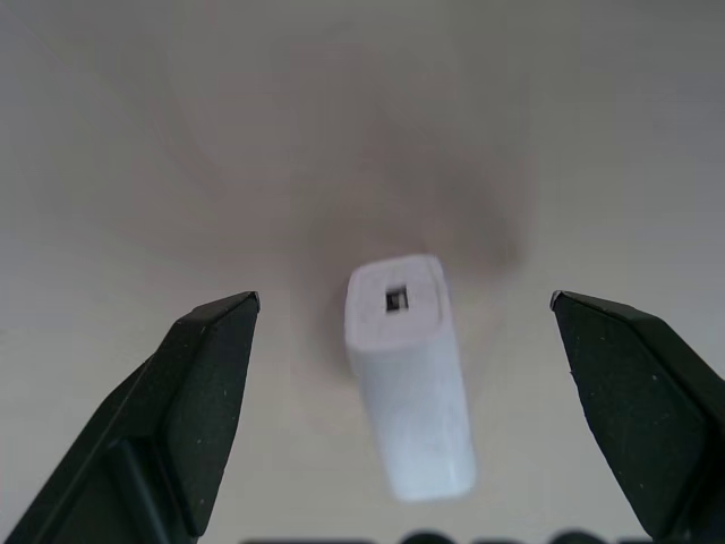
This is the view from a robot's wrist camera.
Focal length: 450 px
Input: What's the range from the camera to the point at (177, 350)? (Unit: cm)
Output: 7.0 cm
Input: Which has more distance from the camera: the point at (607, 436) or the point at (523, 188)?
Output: The point at (523, 188)
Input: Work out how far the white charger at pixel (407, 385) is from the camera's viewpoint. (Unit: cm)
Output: 9.8 cm
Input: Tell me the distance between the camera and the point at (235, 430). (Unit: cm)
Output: 8.6 cm
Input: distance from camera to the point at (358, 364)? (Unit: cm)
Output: 9.7 cm
